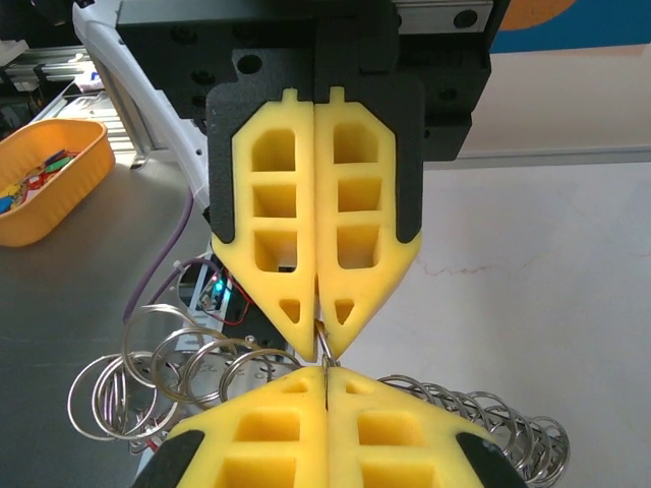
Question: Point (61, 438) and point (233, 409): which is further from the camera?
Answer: point (61, 438)

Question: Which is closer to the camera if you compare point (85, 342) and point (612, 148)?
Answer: point (85, 342)

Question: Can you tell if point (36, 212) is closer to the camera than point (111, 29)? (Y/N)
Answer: N

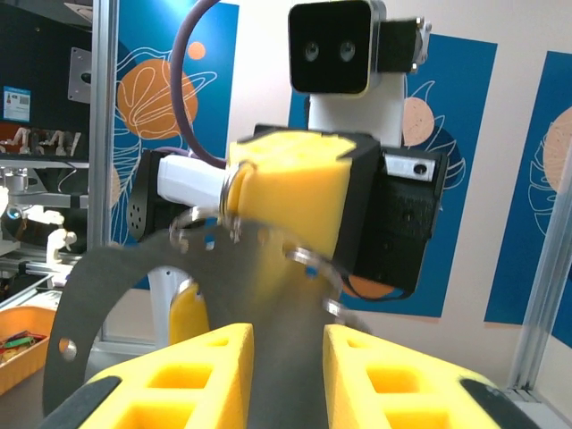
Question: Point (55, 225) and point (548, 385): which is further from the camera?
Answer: point (55, 225)

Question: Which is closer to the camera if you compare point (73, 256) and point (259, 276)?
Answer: point (259, 276)

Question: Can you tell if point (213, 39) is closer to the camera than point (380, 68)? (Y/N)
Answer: N

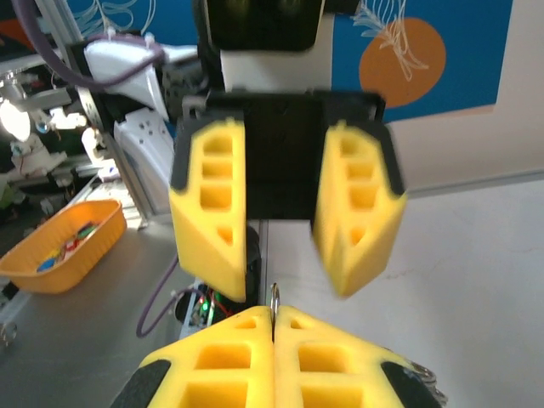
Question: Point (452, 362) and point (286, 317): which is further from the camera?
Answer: point (452, 362)

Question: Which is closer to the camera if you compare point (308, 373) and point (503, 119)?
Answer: point (308, 373)

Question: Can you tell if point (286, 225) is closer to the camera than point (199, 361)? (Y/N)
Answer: N

